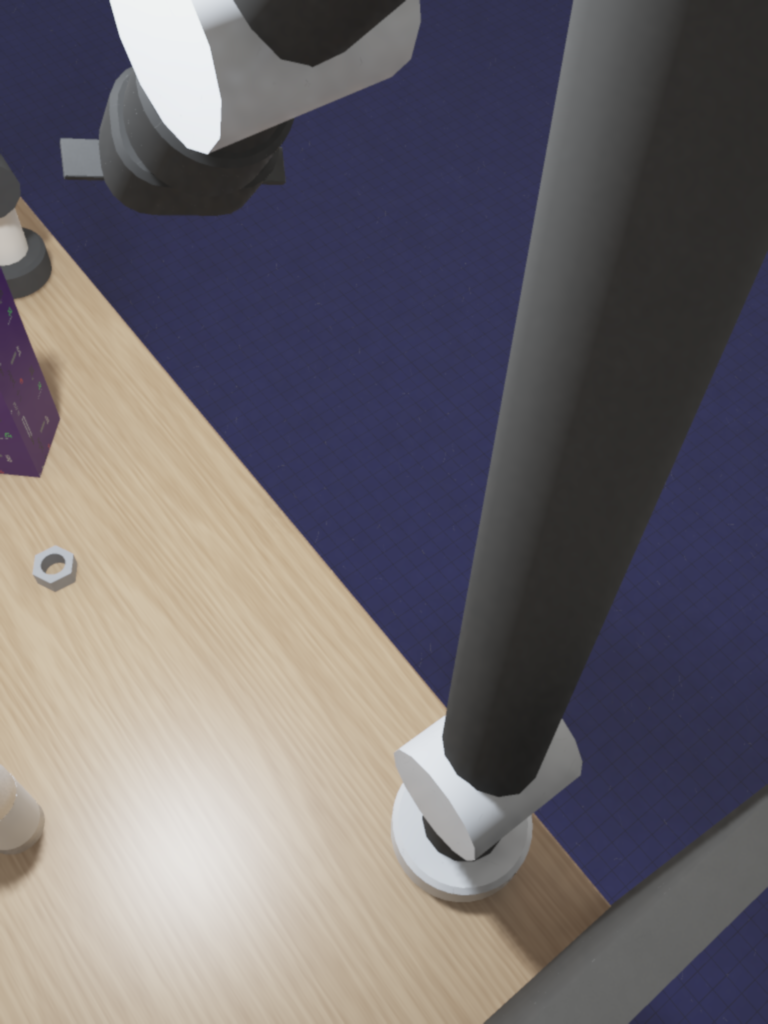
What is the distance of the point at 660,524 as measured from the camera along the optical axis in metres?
1.996

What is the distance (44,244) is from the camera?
1.006 m

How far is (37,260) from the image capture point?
0.990 meters

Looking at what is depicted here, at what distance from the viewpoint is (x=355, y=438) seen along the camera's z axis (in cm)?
208.0

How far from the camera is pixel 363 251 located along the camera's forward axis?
93.92 inches

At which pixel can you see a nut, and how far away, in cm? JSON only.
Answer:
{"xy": [50, 560], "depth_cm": 83.5}

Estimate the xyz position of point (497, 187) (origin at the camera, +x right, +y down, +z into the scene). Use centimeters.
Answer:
(29.8, -85.2, 253.4)

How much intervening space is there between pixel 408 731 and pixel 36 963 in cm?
31.4

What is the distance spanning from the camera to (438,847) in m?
0.683

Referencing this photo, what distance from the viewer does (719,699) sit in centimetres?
179.6

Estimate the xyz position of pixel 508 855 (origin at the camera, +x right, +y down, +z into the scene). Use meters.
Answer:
(0.089, 0.247, 0.694)

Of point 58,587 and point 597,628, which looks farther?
point 58,587

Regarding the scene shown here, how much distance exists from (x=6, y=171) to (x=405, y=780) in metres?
0.669

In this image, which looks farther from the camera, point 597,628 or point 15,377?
point 15,377

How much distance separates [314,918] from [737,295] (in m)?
0.589

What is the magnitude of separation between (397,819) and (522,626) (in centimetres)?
36.9

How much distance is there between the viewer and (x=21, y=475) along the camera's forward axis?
888mm

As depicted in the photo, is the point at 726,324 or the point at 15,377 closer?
the point at 726,324
